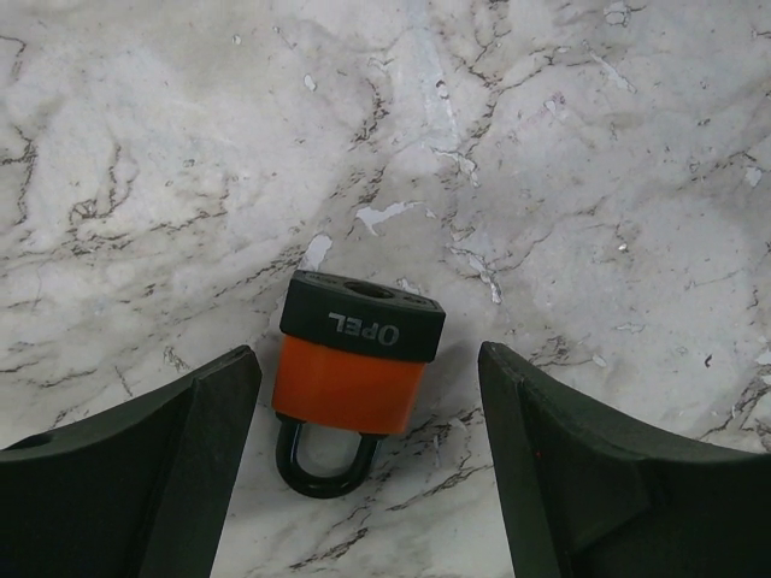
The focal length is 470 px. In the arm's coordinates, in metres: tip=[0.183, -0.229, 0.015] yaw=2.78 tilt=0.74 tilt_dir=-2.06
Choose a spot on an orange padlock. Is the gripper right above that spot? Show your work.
Orange padlock: pixel (363, 340)
Going straight down, the gripper lands at: (367, 354)
Offset right in the picture ≈ -0.003 m
Offset up in the picture ≈ 0.010 m
Picture right, in the arm's axes = (cos(yaw), sin(yaw)) = (cos(2.78), sin(2.78)) = (-0.935, 0.354)
Picture up, in the arm's axes = (-sin(yaw), cos(yaw)) = (-0.354, -0.935)
Move = offset right × picture right + offset up × picture up = -0.003 × (-0.935, 0.354) + 0.010 × (-0.354, -0.935) = (-0.001, -0.010) m
Goal = tip + move = (0.183, -0.229) + (-0.001, -0.010) = (0.182, -0.239) m
Length of the move = √((-0.001)² + (-0.010)²) = 0.010 m
Lined up (within 0.02 m)? 0.010 < 0.02, so yes
